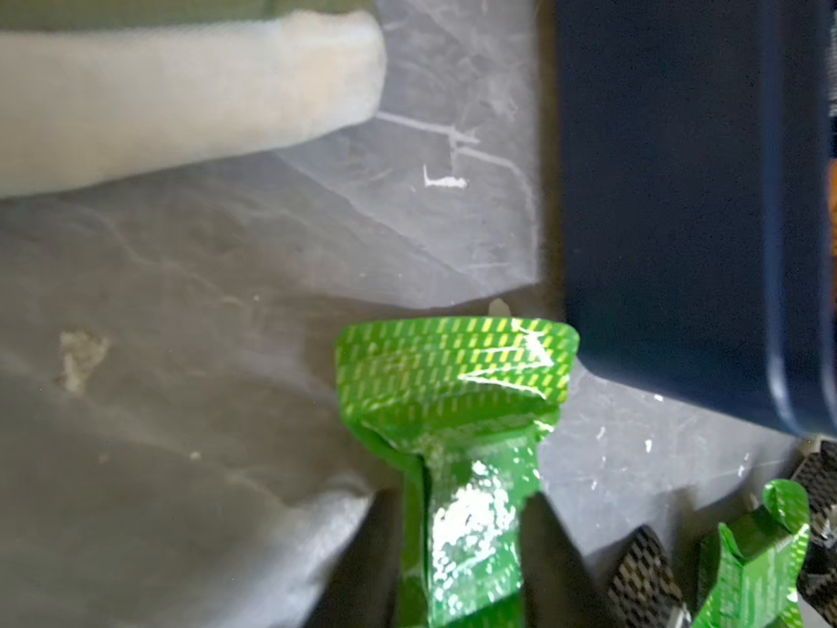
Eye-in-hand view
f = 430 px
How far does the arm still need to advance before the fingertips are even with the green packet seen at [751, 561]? That'd be 1.6 in.
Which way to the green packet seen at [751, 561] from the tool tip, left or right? My answer: right.
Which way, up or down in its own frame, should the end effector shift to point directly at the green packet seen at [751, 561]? It's down.
